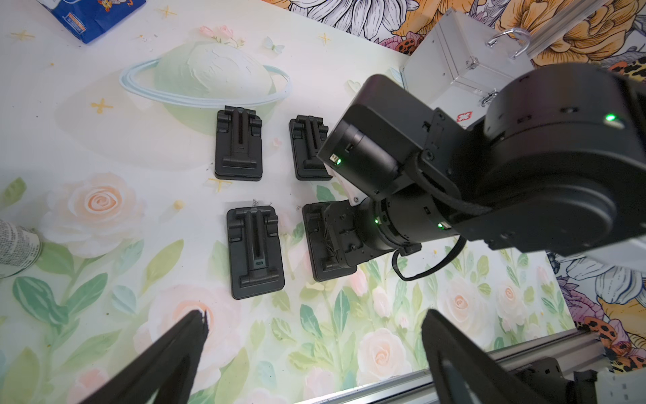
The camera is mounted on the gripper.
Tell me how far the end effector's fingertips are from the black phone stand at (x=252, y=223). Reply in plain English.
The separation between the fingertips and the black phone stand at (x=252, y=223) measures 23.4 cm.
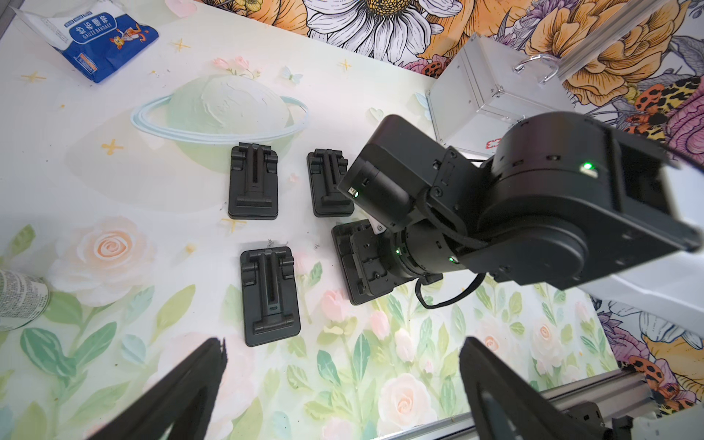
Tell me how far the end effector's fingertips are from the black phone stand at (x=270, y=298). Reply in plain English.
The separation between the fingertips and the black phone stand at (x=270, y=298) measures 24.6 cm.
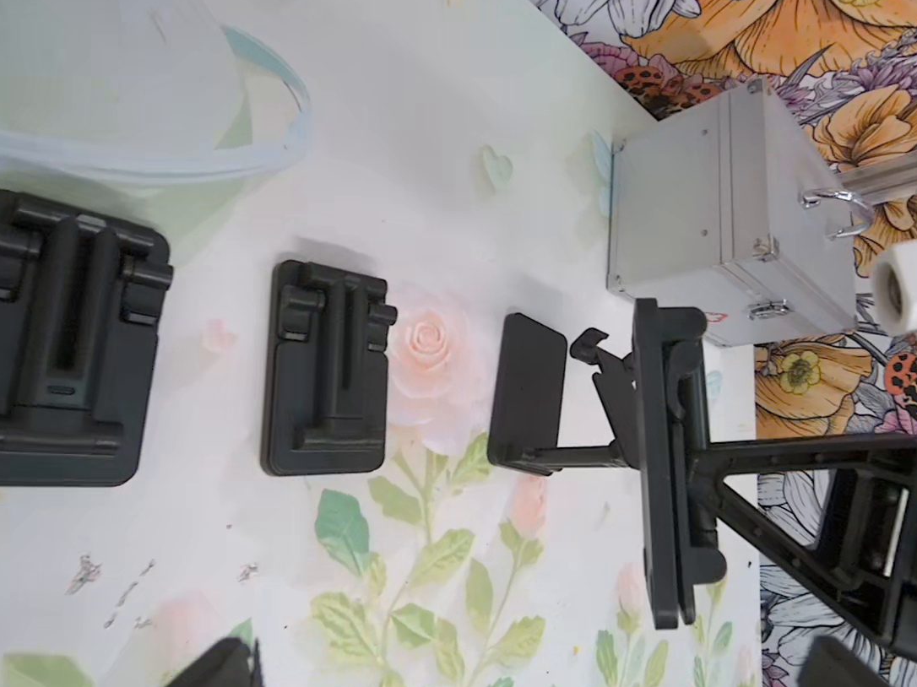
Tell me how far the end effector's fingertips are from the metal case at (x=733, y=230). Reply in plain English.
The separation between the fingertips and the metal case at (x=733, y=230) measures 45.0 cm.
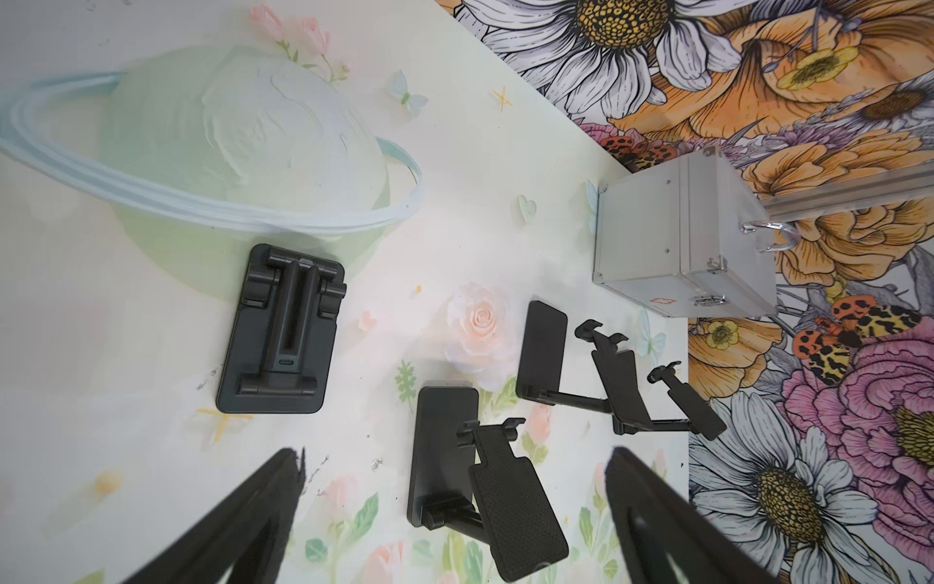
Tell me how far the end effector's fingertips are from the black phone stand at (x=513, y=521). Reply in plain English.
The separation between the fingertips and the black phone stand at (x=513, y=521) measures 18.2 cm.
